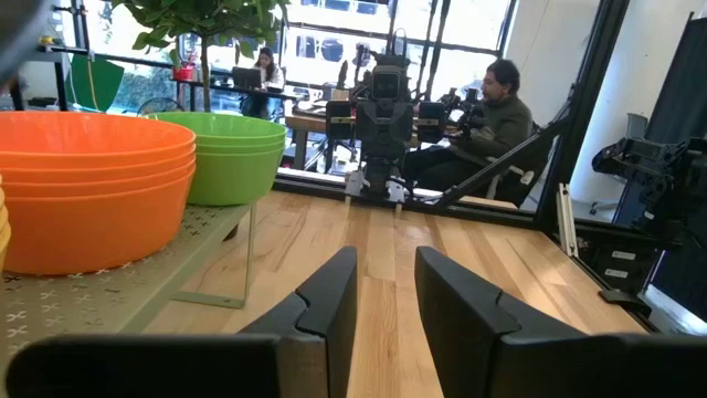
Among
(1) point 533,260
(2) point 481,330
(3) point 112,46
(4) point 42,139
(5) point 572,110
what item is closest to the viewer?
(2) point 481,330

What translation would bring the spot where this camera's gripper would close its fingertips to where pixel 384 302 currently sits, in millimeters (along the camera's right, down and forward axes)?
(25, 101, 322)

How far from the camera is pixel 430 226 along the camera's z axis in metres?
0.701

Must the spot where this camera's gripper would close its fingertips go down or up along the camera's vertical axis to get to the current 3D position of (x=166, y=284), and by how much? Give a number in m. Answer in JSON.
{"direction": "down", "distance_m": 0.023}

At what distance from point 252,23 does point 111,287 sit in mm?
417

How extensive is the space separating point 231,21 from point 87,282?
41.3 centimetres

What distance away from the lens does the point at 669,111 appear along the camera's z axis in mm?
2422

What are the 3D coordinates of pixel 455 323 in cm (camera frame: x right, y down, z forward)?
(2.1, 2.5, 7.5)

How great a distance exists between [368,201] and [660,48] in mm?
3949

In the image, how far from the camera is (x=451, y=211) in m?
0.761

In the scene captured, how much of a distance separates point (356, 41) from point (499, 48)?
1494 mm

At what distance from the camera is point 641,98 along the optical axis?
3.357 m

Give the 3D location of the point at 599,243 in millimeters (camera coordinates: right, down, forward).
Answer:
(511, 86, 745)

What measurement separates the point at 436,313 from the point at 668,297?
3.233 metres

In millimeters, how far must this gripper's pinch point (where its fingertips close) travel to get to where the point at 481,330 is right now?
48

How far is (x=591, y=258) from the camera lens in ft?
2.476

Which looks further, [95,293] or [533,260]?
[533,260]

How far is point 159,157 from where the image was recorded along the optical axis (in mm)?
179

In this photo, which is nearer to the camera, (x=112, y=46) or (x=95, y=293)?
(x=95, y=293)

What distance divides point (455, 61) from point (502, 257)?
3628 mm

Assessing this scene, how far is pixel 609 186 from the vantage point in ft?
12.468

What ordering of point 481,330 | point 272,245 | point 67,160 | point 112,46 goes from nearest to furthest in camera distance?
point 481,330, point 67,160, point 272,245, point 112,46

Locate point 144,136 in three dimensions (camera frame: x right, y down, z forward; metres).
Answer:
(-0.143, -0.045, 0.240)

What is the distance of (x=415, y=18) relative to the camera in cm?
362.1

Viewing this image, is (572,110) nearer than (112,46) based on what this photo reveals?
Yes

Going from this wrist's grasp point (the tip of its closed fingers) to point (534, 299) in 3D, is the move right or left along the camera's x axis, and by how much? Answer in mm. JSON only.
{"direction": "right", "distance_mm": 232}

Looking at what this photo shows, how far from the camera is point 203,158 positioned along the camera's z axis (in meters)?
0.255
